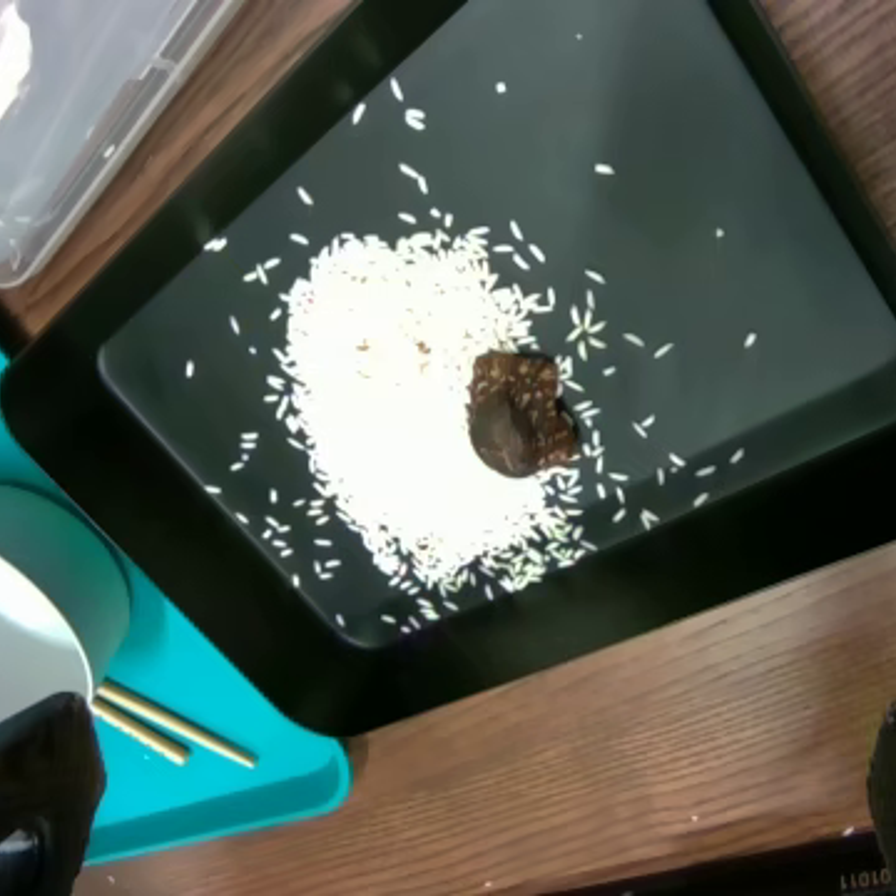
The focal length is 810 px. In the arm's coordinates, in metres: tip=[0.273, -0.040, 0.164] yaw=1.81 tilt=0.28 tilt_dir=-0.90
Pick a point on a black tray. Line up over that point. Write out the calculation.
Black tray: at (872, 451)
Where the gripper would land: (634, 270)
Gap right in the picture ≈ 0.077 m
Gap up in the picture ≈ -0.049 m
Picture right, in the arm's axes = (cos(yaw), sin(yaw)) = (cos(1.81), sin(1.81)) = (-0.237, 0.972)
Picture up, in the arm's axes = (-sin(yaw), cos(yaw)) = (-0.972, -0.237)
Move = gap right · picture right + gap up · picture up = 0.077 · (-0.237, 0.972) + (-0.049) · (-0.972, -0.237) = (0.029, 0.086) m
Goal = tip + move = (0.273, -0.040) + (0.029, 0.086) = (0.302, 0.046) m
Distance to move = √(0.029² + 0.086²) = 0.091 m
Lined up to begin with (within 0.02 m)? 0.091 ≥ 0.02, so no
